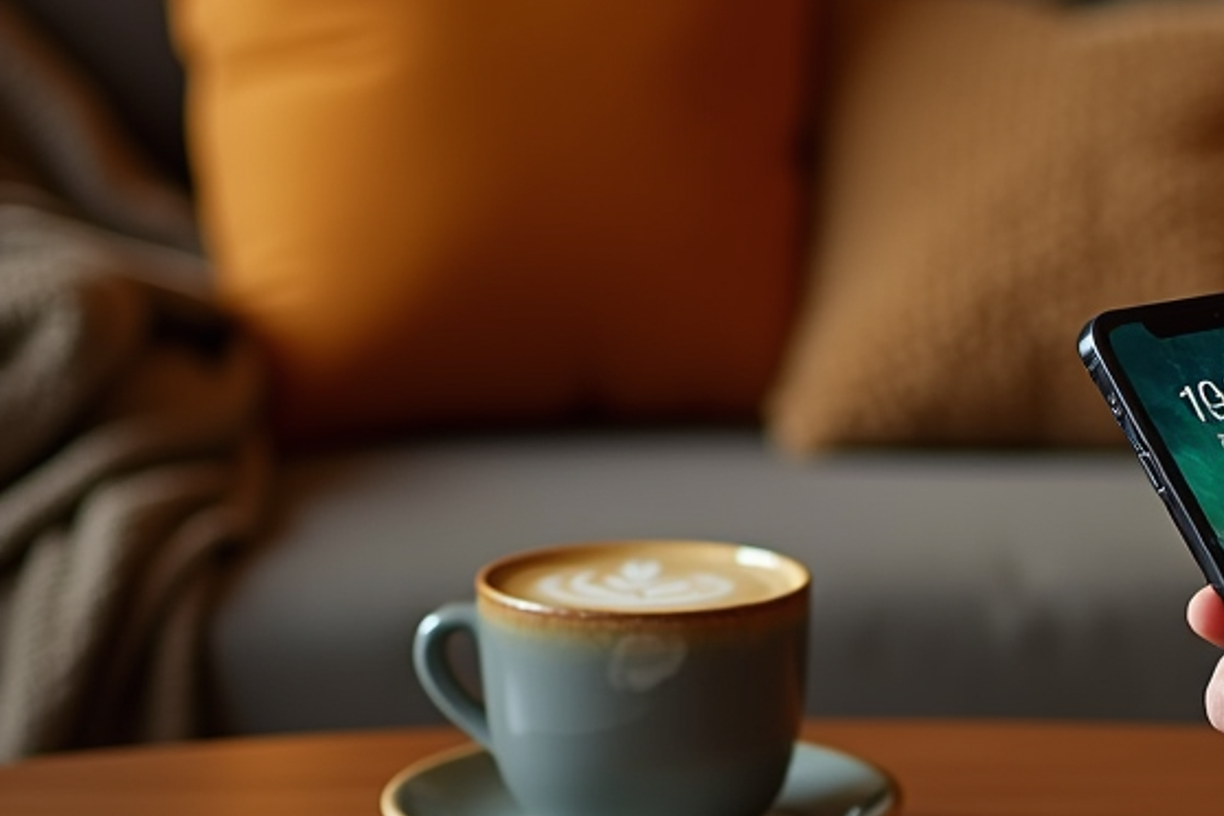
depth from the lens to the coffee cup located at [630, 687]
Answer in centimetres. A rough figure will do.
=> 119 centimetres.
